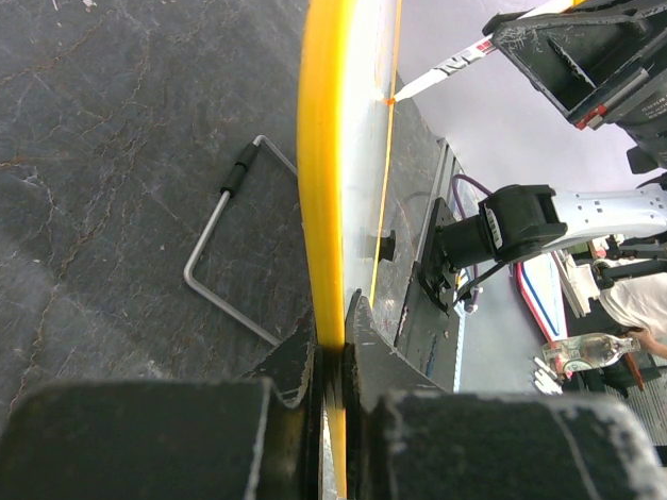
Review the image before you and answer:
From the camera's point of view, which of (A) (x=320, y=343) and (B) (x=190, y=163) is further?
(B) (x=190, y=163)

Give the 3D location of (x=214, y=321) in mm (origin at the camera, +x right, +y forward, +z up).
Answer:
(-71, 250, -43)

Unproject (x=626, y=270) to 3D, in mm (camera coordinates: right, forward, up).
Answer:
(983, 1370, -70)

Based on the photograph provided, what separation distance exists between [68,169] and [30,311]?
74mm

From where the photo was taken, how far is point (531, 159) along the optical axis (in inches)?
31.06

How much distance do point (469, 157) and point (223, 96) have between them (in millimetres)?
612

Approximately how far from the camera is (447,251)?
55.4cm

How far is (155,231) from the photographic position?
238mm

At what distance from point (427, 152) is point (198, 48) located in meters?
0.447

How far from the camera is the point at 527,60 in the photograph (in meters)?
0.271

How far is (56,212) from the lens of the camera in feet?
0.653

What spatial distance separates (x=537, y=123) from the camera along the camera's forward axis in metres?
0.742

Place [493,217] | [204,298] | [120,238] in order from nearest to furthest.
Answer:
[120,238] < [204,298] < [493,217]

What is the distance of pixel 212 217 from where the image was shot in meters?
0.273

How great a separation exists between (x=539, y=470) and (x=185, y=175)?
268 millimetres

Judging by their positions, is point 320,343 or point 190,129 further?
point 190,129

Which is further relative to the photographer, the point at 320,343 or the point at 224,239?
the point at 224,239

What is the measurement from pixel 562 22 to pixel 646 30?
2.02 inches

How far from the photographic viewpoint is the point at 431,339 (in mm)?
469

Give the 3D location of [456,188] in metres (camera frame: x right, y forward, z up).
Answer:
(0.221, 0.742, 0.109)

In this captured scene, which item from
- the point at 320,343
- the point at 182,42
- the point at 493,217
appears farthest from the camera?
the point at 493,217

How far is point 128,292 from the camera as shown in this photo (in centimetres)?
21.4

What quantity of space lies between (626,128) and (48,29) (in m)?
0.388
